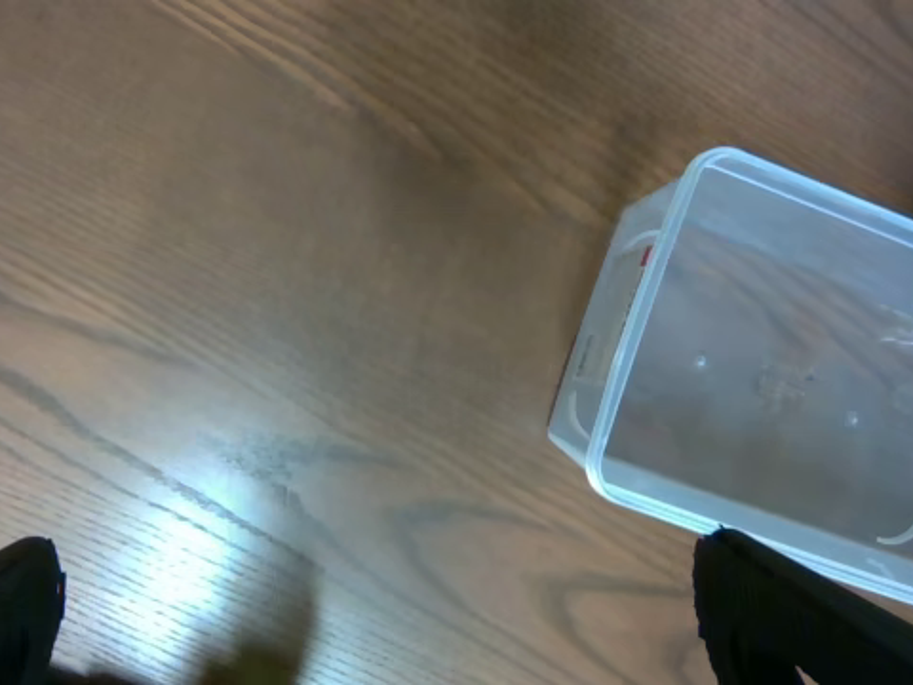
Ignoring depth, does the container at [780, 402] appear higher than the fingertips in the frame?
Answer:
Yes.
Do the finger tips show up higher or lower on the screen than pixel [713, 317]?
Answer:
Lower.
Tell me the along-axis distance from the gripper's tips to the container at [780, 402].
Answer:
28.6 centimeters.
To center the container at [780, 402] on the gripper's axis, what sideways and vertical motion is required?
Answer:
Right: 25.9 centimeters, down: 14.5 centimeters.
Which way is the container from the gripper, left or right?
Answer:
Right.
